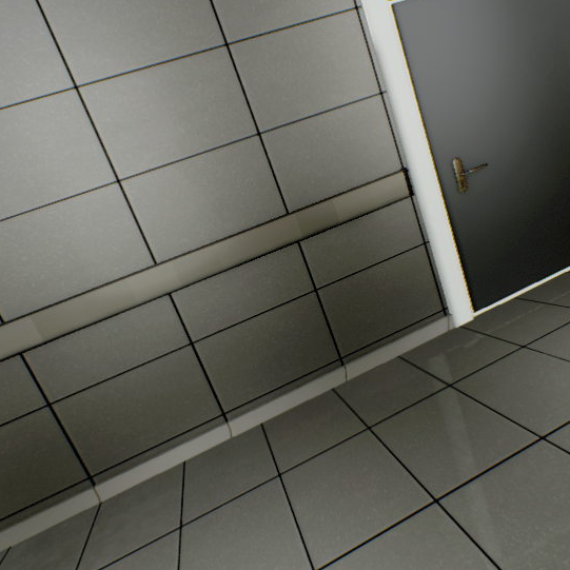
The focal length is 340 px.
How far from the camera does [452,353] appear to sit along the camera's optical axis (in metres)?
2.11

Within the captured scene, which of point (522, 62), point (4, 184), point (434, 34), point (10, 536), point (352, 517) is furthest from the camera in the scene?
point (522, 62)

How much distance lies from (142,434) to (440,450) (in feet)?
5.19

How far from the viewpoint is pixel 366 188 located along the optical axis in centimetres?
206

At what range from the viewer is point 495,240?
2396mm

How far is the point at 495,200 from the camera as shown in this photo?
236cm

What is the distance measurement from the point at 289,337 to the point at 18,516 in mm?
1799

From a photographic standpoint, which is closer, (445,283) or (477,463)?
(477,463)

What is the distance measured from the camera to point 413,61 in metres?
2.08

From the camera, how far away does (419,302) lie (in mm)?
2322

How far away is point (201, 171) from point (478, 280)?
1993 mm

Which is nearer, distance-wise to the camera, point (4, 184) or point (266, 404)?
point (4, 184)

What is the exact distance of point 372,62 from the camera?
2031 millimetres

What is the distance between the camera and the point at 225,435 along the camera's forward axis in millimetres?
2066

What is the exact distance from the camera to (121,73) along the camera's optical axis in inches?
67.0

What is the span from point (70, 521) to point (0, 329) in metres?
1.13

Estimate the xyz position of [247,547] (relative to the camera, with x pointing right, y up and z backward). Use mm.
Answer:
(-152, -1036, -1344)

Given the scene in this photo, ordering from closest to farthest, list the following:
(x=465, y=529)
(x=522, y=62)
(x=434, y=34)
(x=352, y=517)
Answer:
(x=465, y=529) → (x=352, y=517) → (x=434, y=34) → (x=522, y=62)

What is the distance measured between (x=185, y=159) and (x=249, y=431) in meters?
1.64

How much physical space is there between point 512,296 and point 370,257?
118cm

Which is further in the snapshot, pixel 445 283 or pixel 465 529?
pixel 445 283

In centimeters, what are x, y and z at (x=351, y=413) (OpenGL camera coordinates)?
(37, -71, -190)

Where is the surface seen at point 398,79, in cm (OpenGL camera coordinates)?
(69, 125, -206)
